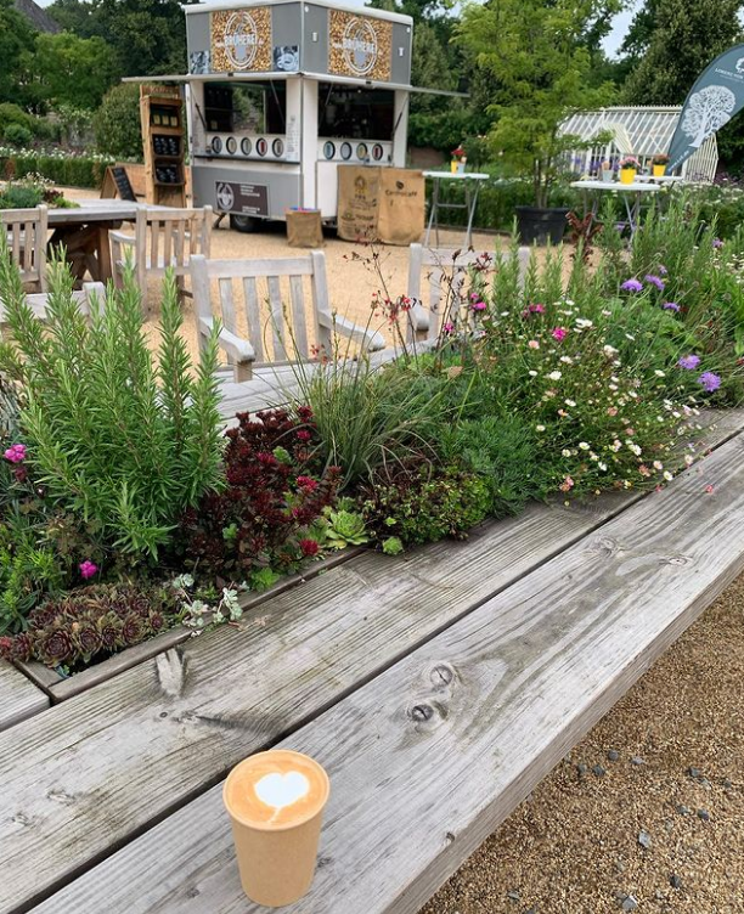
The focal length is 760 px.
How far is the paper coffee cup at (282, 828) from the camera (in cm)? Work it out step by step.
Edge pixels: (275, 749), (275, 907)
Real size ≈ 16.0 cm
Size in pixels = 907 − 749 = 158 px
Distance = focal length × real size / size in pixels = 760 × 16.0 / 158 = 77.0 cm
